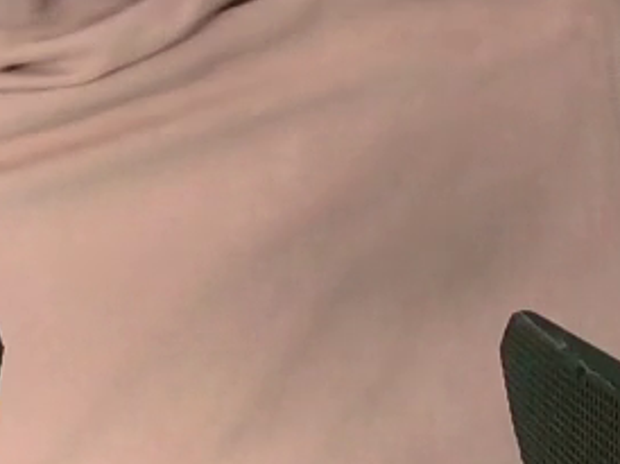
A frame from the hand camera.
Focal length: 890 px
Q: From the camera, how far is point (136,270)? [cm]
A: Roughly 28.1 centimeters
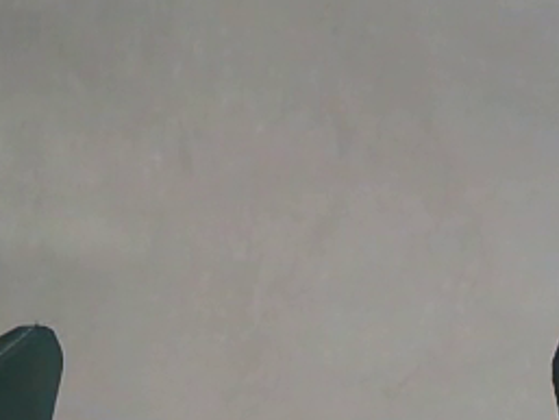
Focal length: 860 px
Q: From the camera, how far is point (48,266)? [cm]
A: Roughly 24.2 centimeters
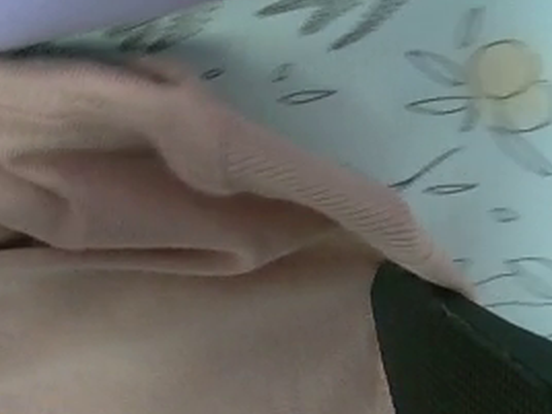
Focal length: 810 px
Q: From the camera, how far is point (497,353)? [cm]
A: Roughly 10.3 centimeters
